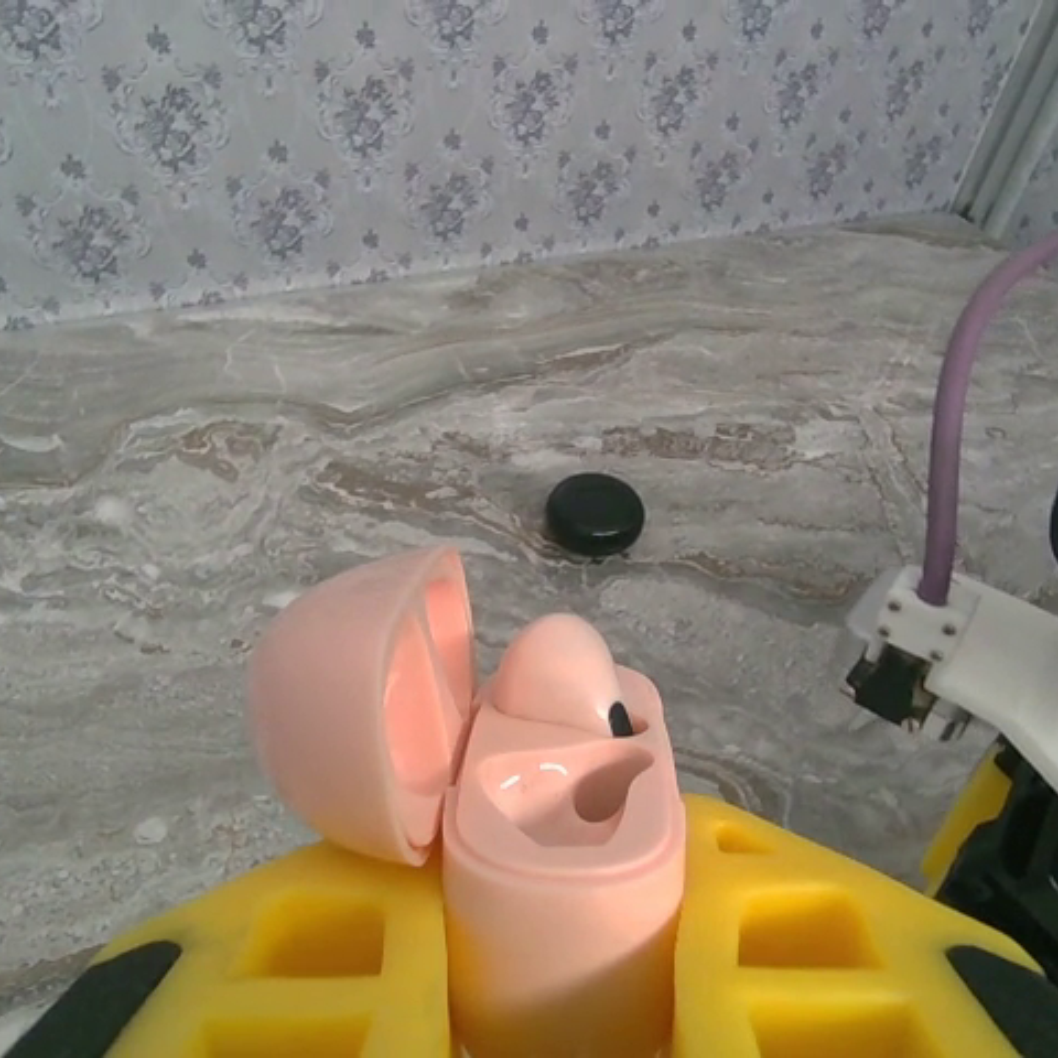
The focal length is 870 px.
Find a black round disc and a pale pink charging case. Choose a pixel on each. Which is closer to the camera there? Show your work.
Black round disc: at (591, 508), depth ~ 42.7 cm
Pale pink charging case: at (558, 814), depth ~ 7.8 cm
Compare the depths: 7.8 < 42.7
Closer: pale pink charging case
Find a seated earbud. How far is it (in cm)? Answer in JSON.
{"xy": [558, 677], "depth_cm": 8.8}
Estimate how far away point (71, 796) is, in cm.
31.2
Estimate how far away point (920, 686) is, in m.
0.233
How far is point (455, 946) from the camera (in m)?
0.068
